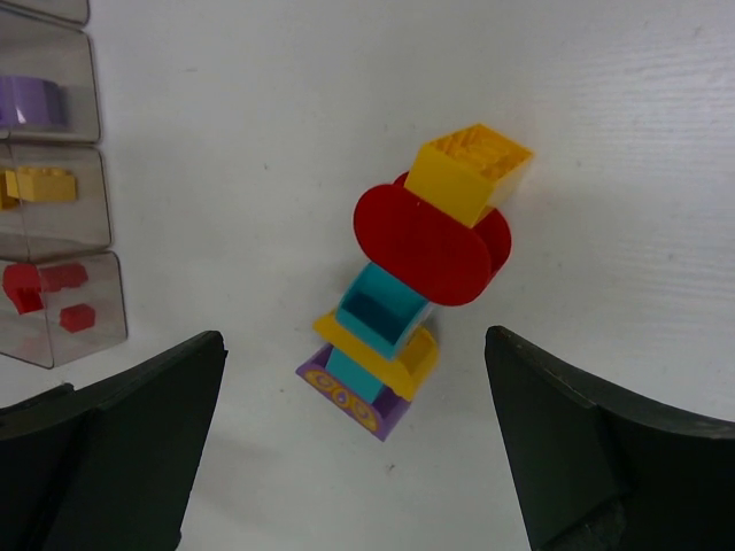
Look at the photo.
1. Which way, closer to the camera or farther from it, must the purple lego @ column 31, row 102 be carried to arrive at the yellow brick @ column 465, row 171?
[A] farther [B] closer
B
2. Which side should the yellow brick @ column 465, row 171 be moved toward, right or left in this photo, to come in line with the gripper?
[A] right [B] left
B
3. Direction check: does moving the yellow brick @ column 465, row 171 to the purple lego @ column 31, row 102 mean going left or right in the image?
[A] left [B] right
A
